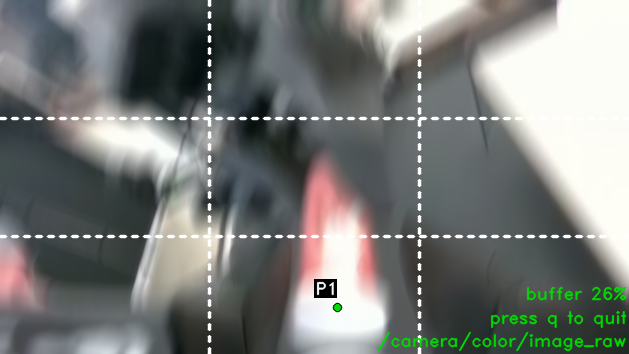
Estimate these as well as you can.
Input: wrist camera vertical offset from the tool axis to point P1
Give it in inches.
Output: down 0.5 in
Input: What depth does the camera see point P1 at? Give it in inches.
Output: 3.7 in
